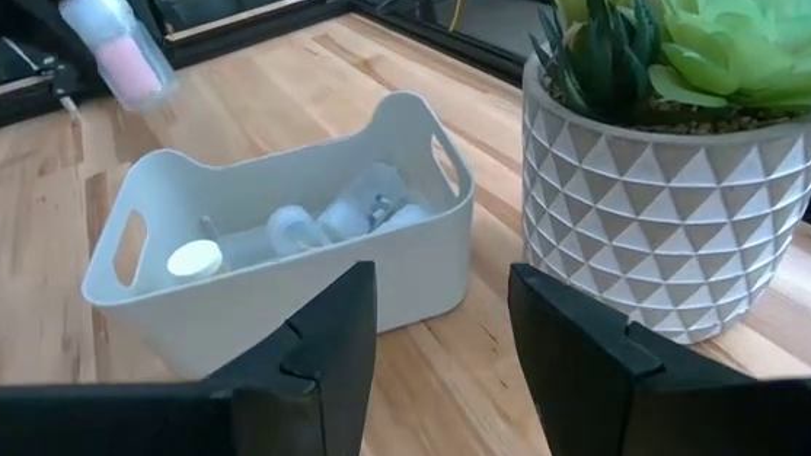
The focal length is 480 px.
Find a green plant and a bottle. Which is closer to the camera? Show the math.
Green plant: pixel (604, 51), depth ≈ 18.0 cm
Bottle: pixel (136, 69), depth ≈ 24.5 cm
Compare the depths: 18.0 < 24.5
Closer: green plant
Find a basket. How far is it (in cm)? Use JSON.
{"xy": [200, 321], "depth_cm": 22.9}
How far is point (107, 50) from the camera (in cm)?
23.3
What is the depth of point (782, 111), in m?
0.17
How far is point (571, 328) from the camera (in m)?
0.07
